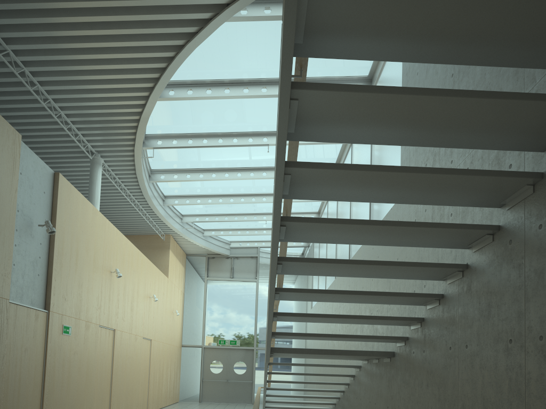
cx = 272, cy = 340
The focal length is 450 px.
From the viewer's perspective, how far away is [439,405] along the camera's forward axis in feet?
13.3

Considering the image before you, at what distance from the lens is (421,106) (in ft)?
7.34

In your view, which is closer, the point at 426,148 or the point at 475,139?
the point at 475,139

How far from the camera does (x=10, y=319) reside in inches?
220

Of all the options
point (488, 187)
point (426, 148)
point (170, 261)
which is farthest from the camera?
point (170, 261)

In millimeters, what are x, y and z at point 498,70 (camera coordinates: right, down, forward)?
(1599, -1910, 3208)

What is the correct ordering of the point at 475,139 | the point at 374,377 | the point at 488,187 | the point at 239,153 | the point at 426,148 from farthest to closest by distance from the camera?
the point at 239,153 > the point at 374,377 > the point at 426,148 > the point at 488,187 > the point at 475,139

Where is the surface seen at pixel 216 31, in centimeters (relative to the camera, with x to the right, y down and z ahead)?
(-77, -419, 615)

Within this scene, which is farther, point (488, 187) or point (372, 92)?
point (488, 187)

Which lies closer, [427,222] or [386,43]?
[386,43]

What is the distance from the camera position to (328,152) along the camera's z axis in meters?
10.0

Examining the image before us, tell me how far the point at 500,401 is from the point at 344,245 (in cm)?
700

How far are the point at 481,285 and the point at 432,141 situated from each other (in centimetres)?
123

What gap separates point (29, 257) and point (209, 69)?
3.92m

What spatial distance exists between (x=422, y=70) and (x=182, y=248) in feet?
41.8

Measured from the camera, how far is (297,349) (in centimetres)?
549

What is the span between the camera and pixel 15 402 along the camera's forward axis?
18.9ft

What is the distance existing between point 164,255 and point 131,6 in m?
9.57

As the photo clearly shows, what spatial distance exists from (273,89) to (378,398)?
5.22m

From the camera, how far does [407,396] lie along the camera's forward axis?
4973mm

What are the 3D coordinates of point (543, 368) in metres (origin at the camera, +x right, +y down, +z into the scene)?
(1.54, 0.16, 2.57)

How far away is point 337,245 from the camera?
34.6 feet

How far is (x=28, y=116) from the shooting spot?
7263 mm
